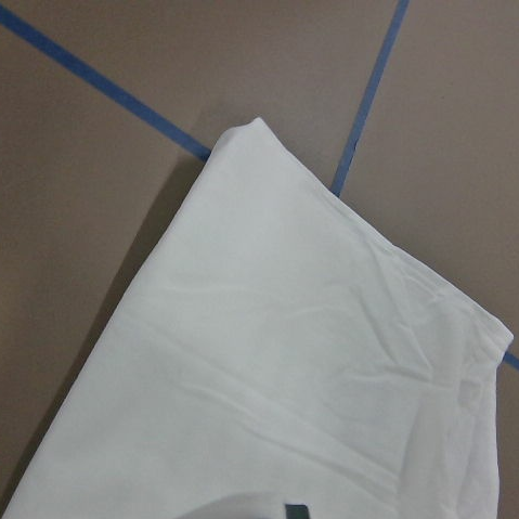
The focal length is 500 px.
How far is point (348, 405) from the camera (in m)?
0.360
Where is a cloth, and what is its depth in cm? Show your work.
Location: (280, 354)
Endpoints: (257, 119), (257, 492)
Size in pixels = 492 - 119 = 373 px
Real size ≈ 24.9 cm
Distance from the camera = focal length · real size / size in pixels = 500 · 24.9 / 373 = 33.4 cm
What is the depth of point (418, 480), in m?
0.379
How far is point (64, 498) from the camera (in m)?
0.267
